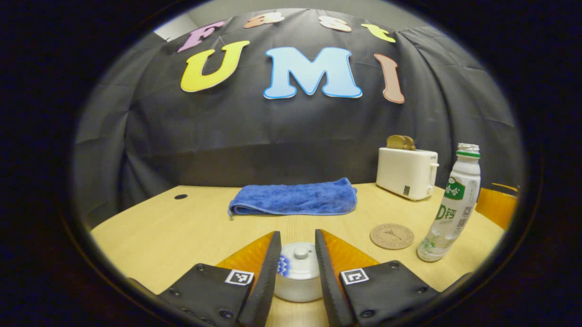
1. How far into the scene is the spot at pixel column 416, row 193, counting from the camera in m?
0.331 m
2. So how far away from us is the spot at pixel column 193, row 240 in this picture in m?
0.221 m
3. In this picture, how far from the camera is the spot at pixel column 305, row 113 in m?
0.545 m
